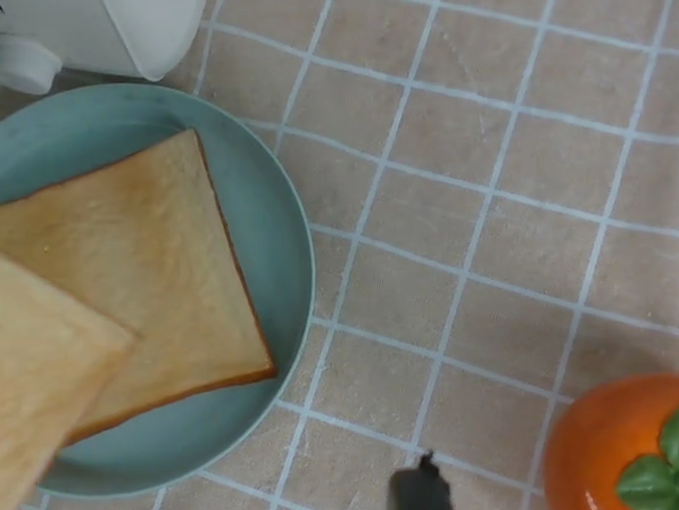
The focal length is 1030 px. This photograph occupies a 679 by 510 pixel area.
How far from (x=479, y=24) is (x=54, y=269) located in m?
0.219

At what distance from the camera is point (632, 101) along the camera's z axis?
0.464m

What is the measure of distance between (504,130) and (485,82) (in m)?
0.024

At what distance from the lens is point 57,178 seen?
0.470 meters

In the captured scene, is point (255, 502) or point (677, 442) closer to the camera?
point (677, 442)

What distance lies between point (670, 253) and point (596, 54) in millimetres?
94

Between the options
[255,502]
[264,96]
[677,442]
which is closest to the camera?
[677,442]

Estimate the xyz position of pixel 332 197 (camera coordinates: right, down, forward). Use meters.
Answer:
(-0.003, -0.025, 0.461)

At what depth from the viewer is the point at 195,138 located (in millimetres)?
456

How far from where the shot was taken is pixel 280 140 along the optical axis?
0.471 meters

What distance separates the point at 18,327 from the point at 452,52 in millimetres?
301

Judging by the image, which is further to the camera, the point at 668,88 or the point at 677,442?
the point at 668,88

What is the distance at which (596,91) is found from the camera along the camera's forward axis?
467 millimetres

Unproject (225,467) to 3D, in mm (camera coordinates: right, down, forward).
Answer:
(-48, 91, 436)

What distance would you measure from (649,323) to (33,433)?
287mm

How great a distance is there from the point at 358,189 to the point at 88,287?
127mm

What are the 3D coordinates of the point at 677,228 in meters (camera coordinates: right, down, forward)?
(0.138, -0.011, 0.446)

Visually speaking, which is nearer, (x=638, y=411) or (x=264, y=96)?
(x=638, y=411)

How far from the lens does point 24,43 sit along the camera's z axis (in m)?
0.430

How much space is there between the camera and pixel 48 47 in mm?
436

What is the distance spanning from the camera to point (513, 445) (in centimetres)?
42.6

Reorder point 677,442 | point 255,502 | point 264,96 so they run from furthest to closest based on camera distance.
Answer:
point 264,96 → point 255,502 → point 677,442

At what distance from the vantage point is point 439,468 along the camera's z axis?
0.426 m
